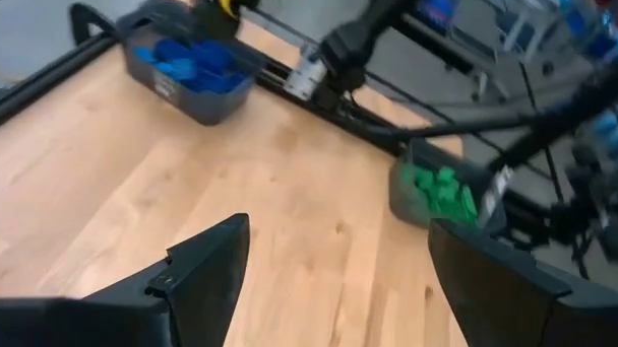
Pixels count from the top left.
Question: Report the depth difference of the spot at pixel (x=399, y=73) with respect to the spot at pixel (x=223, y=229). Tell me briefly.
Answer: Around 2.520 m, I think.

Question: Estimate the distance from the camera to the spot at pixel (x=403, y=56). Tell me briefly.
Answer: Roughly 2.793 m from the viewpoint.

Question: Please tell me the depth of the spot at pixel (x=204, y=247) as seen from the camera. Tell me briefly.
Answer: Roughly 0.082 m from the viewpoint.

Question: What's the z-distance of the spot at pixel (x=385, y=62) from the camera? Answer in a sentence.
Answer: It's about 2.630 m away.

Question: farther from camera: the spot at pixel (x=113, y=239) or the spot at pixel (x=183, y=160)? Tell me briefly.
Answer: the spot at pixel (x=183, y=160)

